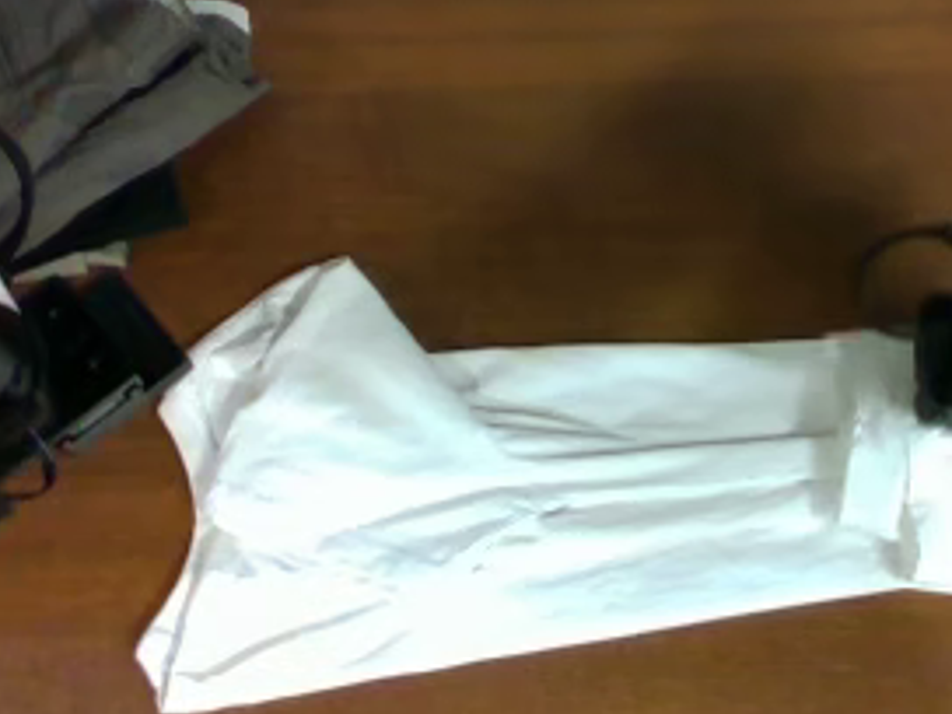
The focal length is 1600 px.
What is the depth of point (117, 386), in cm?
71.5
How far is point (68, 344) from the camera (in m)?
0.72
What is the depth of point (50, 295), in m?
0.73
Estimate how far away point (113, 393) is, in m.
0.71
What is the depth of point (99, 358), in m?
0.72
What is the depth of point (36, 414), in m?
0.69
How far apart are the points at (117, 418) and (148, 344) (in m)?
0.04
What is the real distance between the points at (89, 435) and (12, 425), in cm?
4.9
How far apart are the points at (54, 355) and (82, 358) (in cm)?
1.6
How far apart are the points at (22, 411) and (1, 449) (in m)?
0.03
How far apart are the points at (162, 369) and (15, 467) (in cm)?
7.7
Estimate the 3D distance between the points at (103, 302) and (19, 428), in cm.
9.0
